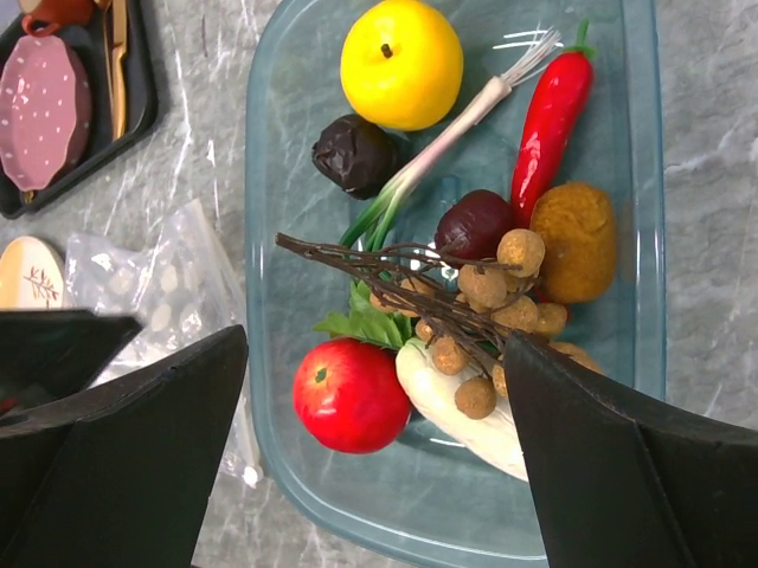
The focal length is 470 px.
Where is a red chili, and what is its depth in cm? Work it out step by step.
Position in the image: (561, 94)
Endpoints: (512, 210), (586, 35)
Span in pixels = √((586 - 512)² + (210 - 35)²) = 190 px
Physical span ≈ 11.0 cm
Distance from the camera = focal length × physical span / span in pixels = 470 × 11.0 / 190 = 27.2 cm
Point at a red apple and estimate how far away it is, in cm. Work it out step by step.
Position in the image: (351, 401)
Endpoints: (329, 340), (368, 452)
Span in pixels = √((368 - 329)² + (452 - 340)²) = 119 px
Physical span ≈ 7.8 cm
Distance from the camera = focal length × physical span / span in pixels = 470 × 7.8 / 119 = 30.8 cm
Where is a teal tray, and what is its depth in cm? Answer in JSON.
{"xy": [419, 502], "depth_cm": 35.2}
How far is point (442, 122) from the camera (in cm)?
33.4
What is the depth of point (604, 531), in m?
0.080
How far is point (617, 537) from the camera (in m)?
0.077
